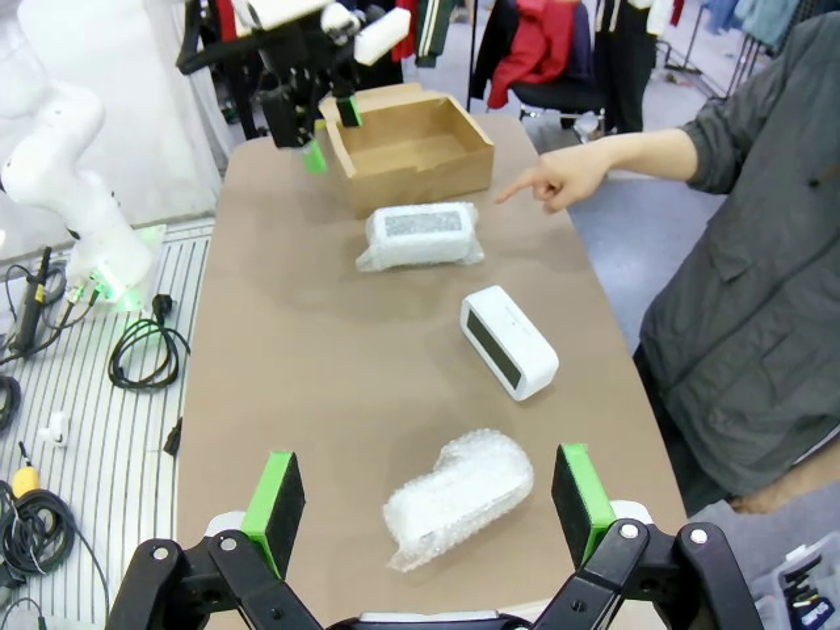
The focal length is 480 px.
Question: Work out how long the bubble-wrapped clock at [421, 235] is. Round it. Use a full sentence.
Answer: The true length of the bubble-wrapped clock at [421, 235], not its pixel size, is 15 cm.

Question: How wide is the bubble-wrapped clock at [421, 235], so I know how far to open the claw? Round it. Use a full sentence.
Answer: For the bubble-wrapped clock at [421, 235], the width is 9 cm.

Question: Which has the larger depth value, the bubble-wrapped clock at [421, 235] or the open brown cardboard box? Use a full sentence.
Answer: Of the pair the bubble-wrapped clock at [421, 235] and the open brown cardboard box, the one farther out is the open brown cardboard box.

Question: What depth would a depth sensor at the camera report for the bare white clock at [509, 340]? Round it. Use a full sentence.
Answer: The camera sees the bare white clock at [509, 340] at a depth of 54 cm.

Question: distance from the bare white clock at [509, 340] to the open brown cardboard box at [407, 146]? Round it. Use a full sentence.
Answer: The bare white clock at [509, 340] and the open brown cardboard box sit about 51 cm from each other.

